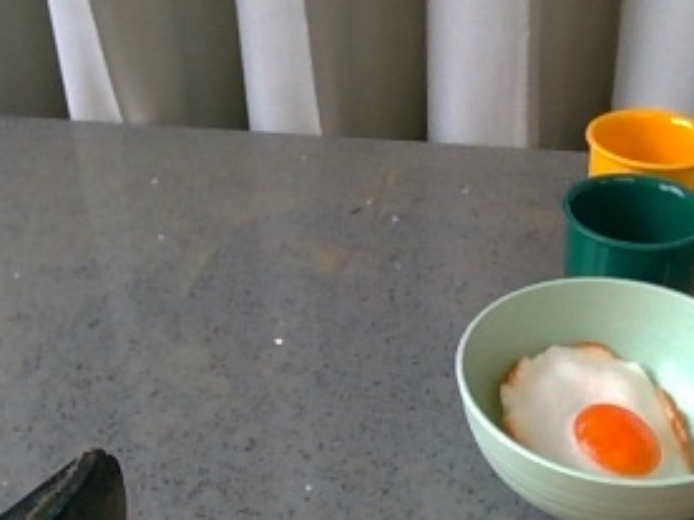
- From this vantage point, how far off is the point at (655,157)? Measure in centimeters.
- ~59.2 cm
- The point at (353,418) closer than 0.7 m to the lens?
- yes
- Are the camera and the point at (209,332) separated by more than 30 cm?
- yes
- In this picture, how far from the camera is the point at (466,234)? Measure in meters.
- ~0.594 m
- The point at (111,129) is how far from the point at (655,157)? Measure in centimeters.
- ~38.4 cm
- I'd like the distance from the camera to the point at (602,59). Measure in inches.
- ~26.9 in
